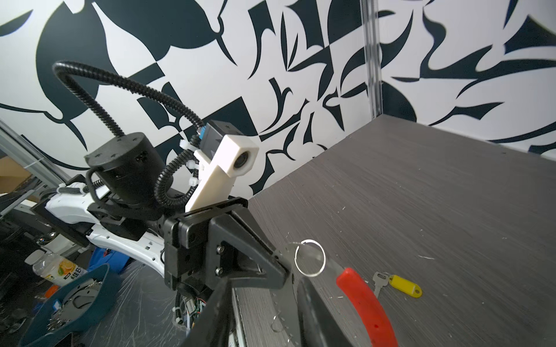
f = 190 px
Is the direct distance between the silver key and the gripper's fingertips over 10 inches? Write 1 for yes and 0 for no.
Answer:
1
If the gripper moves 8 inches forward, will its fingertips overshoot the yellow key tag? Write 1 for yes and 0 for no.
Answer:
1
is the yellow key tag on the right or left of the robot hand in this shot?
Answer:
right
